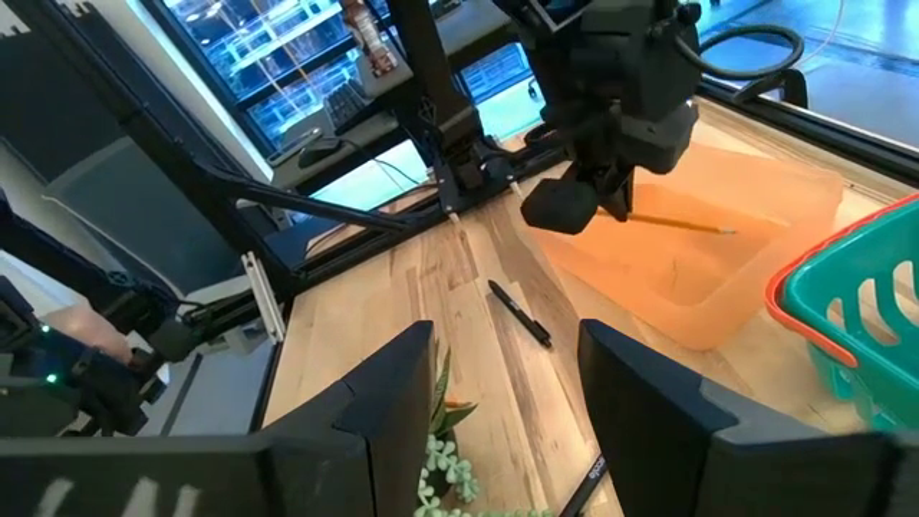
How far to the left or right of where the gripper is pointing is the plant at pixel 451,411 (mm)? Format: JSON Count left as positive.
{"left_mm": 25}

tool tip to the pen at pixel 532,323, distance please
Answer in mm. Format: JSON
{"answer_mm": 387}

Would a 490 mm advance of the TCP along its approach vector fall short of the plant at pixel 451,411? Format: JSON
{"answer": false}

